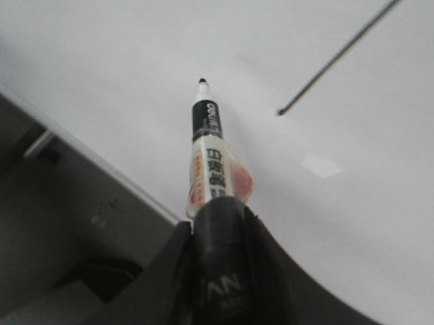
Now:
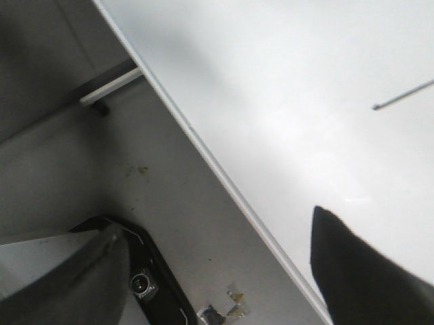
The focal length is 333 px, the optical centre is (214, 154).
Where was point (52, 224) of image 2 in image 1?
[38, 290]
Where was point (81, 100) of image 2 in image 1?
[24, 155]
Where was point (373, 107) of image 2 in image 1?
[278, 113]
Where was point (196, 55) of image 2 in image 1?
[87, 95]
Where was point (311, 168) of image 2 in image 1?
hidden
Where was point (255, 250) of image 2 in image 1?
hidden
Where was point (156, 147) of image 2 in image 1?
hidden
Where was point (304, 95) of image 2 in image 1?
hidden
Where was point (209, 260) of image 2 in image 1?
hidden
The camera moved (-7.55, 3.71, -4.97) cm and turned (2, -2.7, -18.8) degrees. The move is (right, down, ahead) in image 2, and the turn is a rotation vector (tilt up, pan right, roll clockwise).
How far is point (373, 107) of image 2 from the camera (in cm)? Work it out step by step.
Same point in image 1: (278, 113)
Lens distortion: small
With the camera's turn undone = (278, 113) rotated by (-2, 2.7, 18.8) degrees = (302, 150)
Disparity in x = 302 - 373 = -71 px
Pixels from centre = 302 - 214 = 88 px
Depth = (focal length * move right - pixels from centre * move ahead) / disparity = (333 * (-7.55) - 88 * (-4.97)) / (-71) = (-2514.15 - (-437.36)) / (-71) = -2076.79 / (-71) = 29.3 cm
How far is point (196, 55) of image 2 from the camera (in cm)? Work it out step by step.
Same point in image 1: (87, 95)
Lens distortion: small
With the camera's turn undone = (87, 95) rotated by (-2, 2.7, 18.8) degrees = (128, 73)
Disparity in x = 128 - 196 = -68 px
Pixels from centre = 128 - 214 = -86 px
Depth = (focal length * move right - pixels from centre * move ahead) / disparity = (333 * (-7.55) - (-86) * (-4.97)) / (-68) = (-2514.15 - 427.42) / (-68) = -2941.57 / (-68) = 43.3 cm
